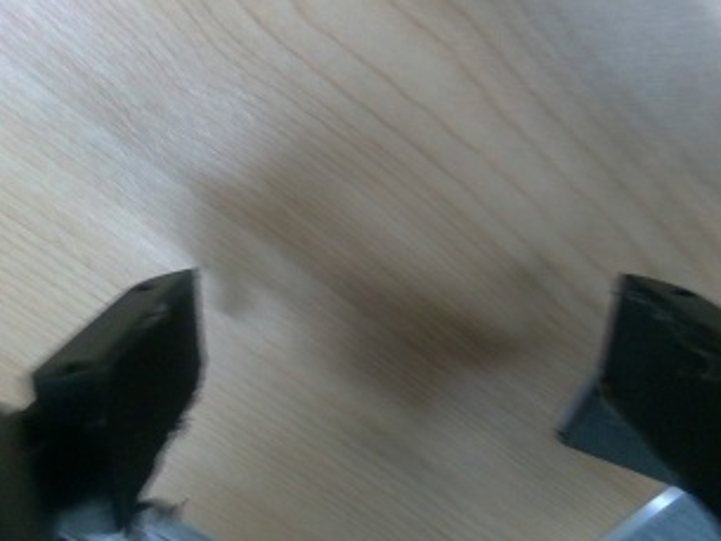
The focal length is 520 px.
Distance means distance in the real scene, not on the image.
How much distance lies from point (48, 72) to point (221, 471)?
0.328 feet

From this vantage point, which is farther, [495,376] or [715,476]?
[495,376]

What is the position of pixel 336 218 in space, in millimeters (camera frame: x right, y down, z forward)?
(-5, -11, 110)

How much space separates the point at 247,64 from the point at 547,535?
0.14 metres

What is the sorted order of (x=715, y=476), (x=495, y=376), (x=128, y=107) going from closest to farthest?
(x=715, y=476) < (x=128, y=107) < (x=495, y=376)

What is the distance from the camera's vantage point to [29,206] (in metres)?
0.11

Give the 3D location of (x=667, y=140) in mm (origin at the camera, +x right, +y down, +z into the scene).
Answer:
(62, -26, 104)

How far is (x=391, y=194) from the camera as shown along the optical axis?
10.8 centimetres

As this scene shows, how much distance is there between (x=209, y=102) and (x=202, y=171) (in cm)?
1.4

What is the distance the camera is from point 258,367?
0.399 ft

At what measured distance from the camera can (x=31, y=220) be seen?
4.32 inches

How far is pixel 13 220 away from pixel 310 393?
7.7 centimetres

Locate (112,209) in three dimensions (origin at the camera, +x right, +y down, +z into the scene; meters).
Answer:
(-0.053, -0.013, 0.109)

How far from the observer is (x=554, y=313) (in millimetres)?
117

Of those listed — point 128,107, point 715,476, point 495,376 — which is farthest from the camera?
point 495,376

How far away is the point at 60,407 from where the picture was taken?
0.197 ft

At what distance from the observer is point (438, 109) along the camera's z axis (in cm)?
10.2

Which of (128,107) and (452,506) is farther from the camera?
(452,506)

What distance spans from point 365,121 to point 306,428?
0.07 metres

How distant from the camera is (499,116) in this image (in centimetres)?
10.3

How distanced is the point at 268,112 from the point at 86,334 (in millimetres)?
56

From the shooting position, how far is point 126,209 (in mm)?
109
